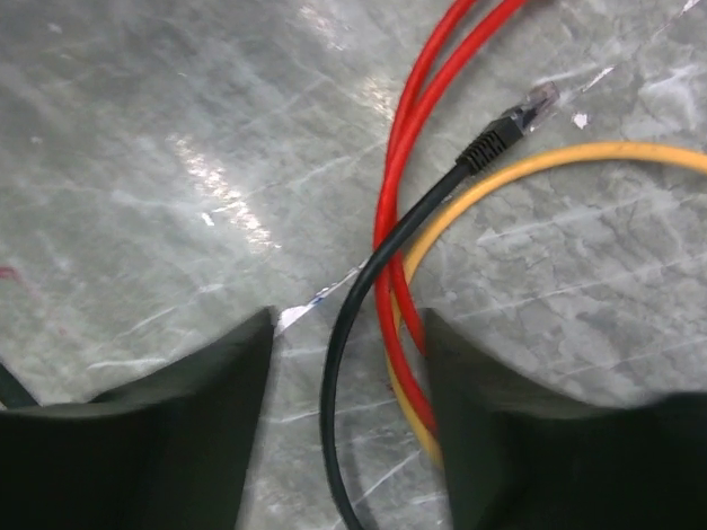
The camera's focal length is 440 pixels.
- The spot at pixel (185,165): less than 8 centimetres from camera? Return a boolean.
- False
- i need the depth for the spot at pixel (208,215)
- Approx. 18.3 centimetres
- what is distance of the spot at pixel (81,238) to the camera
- Approx. 18.8 centimetres
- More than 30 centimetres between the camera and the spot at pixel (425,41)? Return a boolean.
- False
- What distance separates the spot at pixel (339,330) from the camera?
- Approx. 16.6 centimetres
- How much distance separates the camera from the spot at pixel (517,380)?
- Approx. 8.5 centimetres
